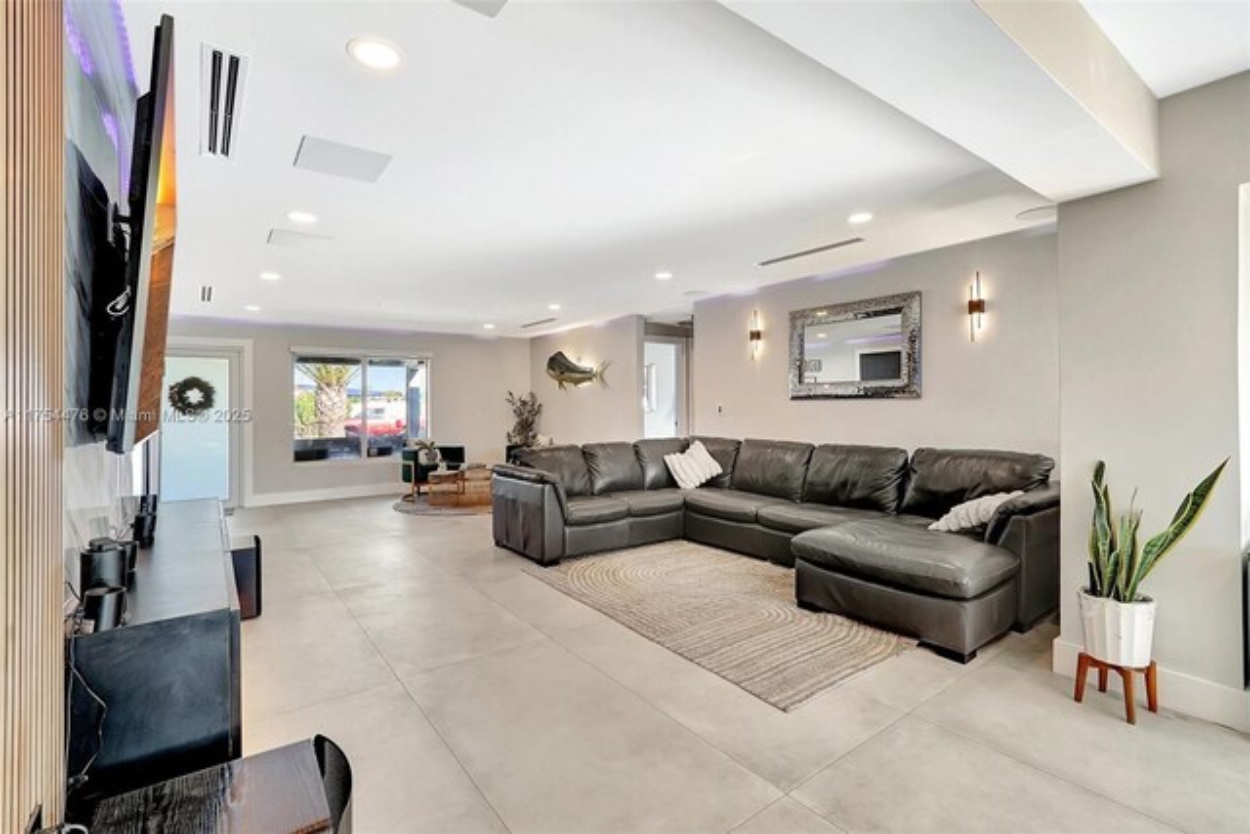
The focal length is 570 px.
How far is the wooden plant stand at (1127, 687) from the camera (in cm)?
230.7
